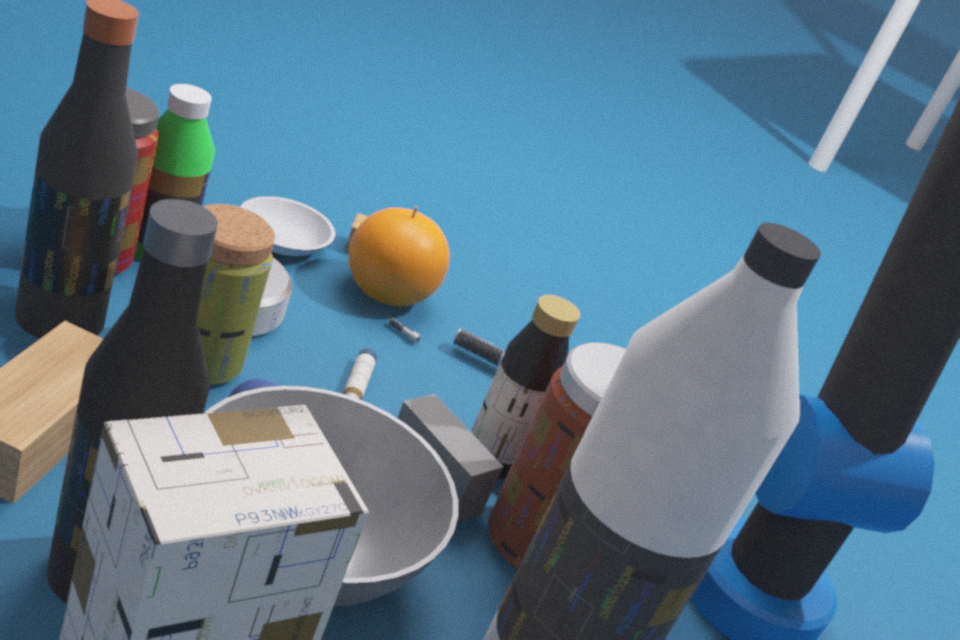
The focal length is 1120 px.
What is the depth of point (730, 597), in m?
0.730
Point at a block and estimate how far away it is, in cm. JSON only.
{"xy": [40, 406], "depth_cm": 65.1}
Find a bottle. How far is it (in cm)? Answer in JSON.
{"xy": [669, 457], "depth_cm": 51.6}
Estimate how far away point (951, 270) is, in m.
0.637
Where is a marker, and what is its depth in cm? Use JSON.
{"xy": [360, 374], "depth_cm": 82.6}
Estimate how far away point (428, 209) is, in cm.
112.0
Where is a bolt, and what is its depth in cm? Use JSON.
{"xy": [406, 331], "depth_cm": 91.0}
